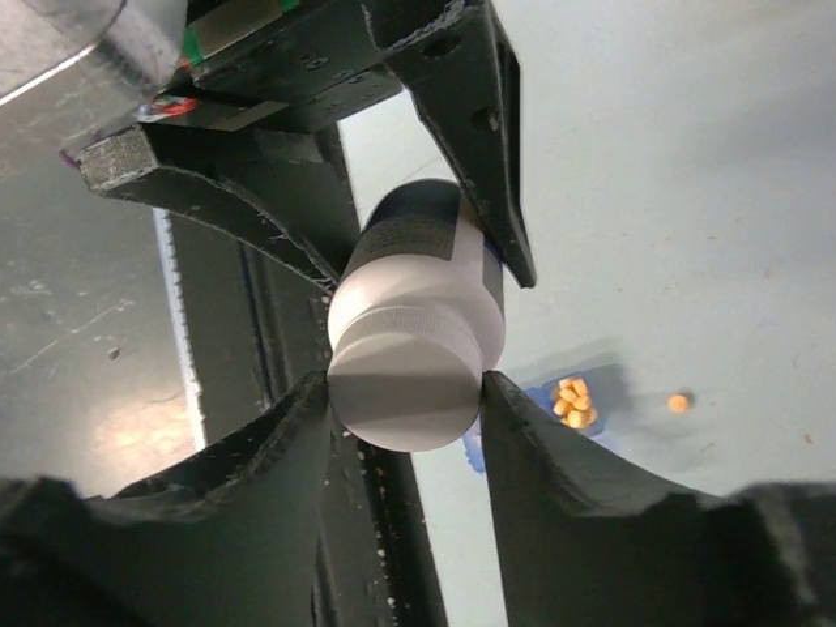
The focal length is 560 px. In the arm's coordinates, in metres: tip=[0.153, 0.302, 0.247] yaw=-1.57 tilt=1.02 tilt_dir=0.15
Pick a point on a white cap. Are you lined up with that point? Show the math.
White cap: at (405, 365)
Going straight down, the gripper lands at: (406, 380)
Gap right in the image ~ 0.003 m
Gap up in the image ~ 0.004 m
Image right, in the arm's axes = (cos(yaw), sin(yaw)) = (cos(-1.57), sin(-1.57)) = (0.001, -1.000)
Image up, in the arm's axes = (-sin(yaw), cos(yaw)) = (1.000, 0.001)
Move = gap right * image right + gap up * image up = 0.003 * (0.001, -1.000) + 0.004 * (1.000, 0.001) = (0.004, -0.003) m
Target = tip + move = (0.153, 0.302) + (0.004, -0.003) = (0.157, 0.299) m
Distance to move = sqrt(0.004**2 + (-0.003)**2) = 0.005 m
Lined up (within 0.02 m)? 0.005 < 0.02, so yes
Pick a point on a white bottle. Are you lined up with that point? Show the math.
White bottle: at (417, 303)
Going straight down, the gripper lands at: (406, 380)
Gap right in the image ~ 0.004 m
Gap up in the image ~ 0.020 m
Image right, in the arm's axes = (cos(yaw), sin(yaw)) = (cos(-1.57), sin(-1.57)) = (0.001, -1.000)
Image up, in the arm's axes = (-sin(yaw), cos(yaw)) = (1.000, 0.001)
Move = gap right * image right + gap up * image up = 0.004 * (0.001, -1.000) + 0.020 * (1.000, 0.001) = (0.020, -0.004) m
Target = tip + move = (0.153, 0.302) + (0.020, -0.004) = (0.173, 0.298) m
Distance to move = sqrt(0.020**2 + (-0.004)**2) = 0.02040 m
Lined up (within 0.02 m)? 0.02040 >= 0.02, so no
